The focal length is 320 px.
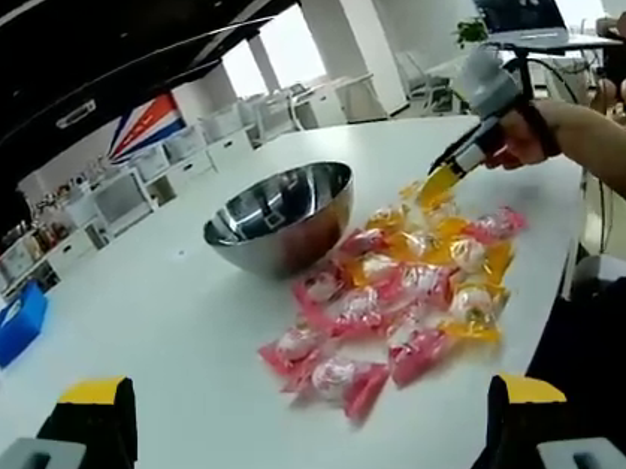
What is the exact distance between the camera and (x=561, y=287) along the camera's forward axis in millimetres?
216

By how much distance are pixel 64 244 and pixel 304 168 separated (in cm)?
226.5

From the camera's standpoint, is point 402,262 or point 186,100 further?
point 186,100

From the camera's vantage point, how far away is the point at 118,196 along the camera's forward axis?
2.03 m

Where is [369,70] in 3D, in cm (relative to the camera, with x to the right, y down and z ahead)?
(75.5, -216.8, 373.3)

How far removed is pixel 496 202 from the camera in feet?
1.16

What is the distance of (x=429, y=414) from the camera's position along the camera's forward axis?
18.0 centimetres

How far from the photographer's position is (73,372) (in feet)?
1.19

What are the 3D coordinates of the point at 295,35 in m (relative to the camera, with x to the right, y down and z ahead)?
(-0.323, -3.582, 4.844)

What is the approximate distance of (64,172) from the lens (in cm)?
579.3

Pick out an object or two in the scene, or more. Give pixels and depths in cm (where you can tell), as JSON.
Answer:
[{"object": "white table", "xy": [197, 466], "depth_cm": 19.4}, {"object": "blue bin", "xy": [14, 323]}, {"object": "steel bowl", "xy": [277, 212], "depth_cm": 43.6}]

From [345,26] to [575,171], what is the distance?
4.13 m

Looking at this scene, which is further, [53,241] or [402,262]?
[53,241]

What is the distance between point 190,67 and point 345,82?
438.6 cm

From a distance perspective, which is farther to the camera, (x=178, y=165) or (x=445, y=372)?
(x=178, y=165)

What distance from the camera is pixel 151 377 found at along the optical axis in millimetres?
310

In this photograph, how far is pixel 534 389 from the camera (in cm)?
7.9

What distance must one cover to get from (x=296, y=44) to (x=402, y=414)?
5.96 m
